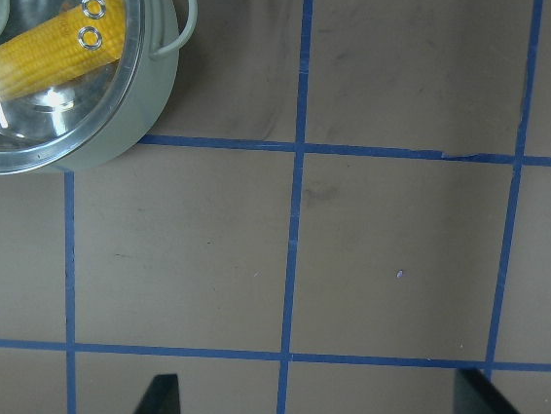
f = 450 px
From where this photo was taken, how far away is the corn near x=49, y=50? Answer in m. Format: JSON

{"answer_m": 0.372}

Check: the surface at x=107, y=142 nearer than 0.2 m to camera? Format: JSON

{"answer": false}

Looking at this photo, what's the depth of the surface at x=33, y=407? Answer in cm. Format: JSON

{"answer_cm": 52.2}

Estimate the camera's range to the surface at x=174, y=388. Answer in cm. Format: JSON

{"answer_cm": 13.9}

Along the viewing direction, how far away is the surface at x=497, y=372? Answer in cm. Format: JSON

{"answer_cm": 51.5}

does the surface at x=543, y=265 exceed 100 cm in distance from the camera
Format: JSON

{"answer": false}

